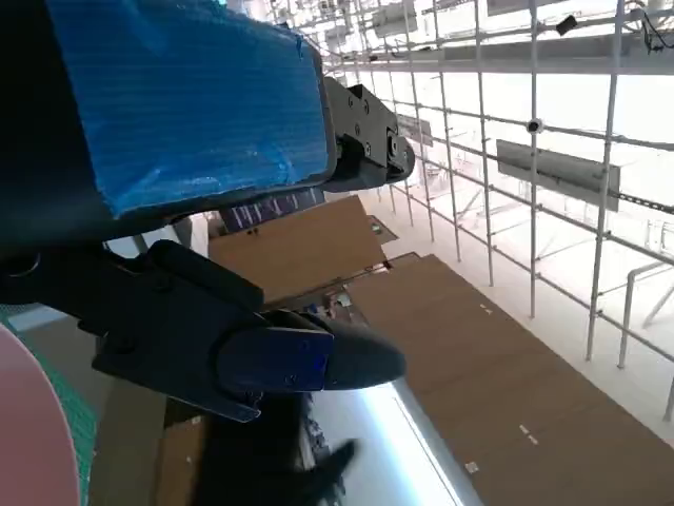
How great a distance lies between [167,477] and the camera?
218.7cm

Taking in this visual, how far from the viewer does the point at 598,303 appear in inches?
126.09

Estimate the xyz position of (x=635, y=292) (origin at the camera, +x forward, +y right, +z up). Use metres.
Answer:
(3.020, 2.216, -0.272)

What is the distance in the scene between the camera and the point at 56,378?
0.46 meters

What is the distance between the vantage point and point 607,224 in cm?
317.4

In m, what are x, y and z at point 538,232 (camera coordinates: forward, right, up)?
(3.817, 1.885, 0.215)

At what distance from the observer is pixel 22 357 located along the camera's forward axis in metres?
0.28

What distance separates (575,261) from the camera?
3.44 m

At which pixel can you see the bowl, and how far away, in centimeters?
(32, 432), 28.8 centimeters

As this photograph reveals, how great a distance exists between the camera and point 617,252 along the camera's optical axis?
312.2 cm

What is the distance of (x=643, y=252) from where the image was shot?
116.01 inches
